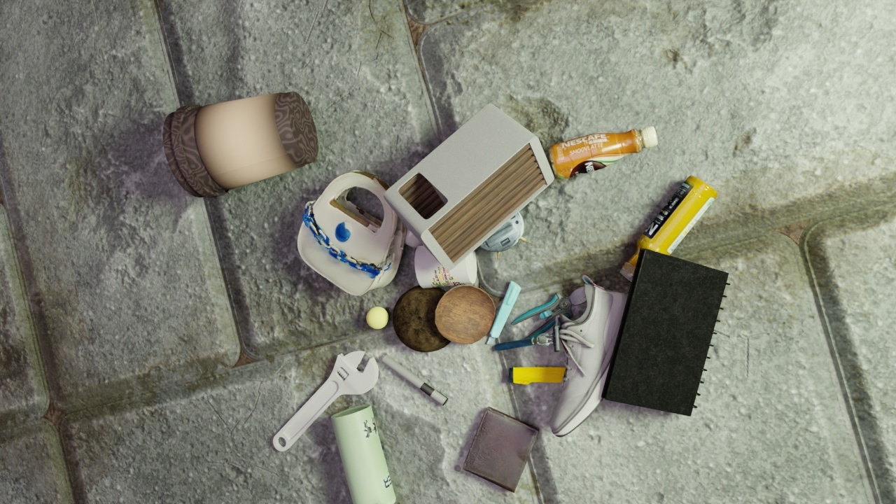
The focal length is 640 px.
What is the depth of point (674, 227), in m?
0.984
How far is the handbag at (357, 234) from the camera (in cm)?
111.3
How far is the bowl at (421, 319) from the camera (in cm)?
112.6
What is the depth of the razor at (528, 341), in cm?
105.8
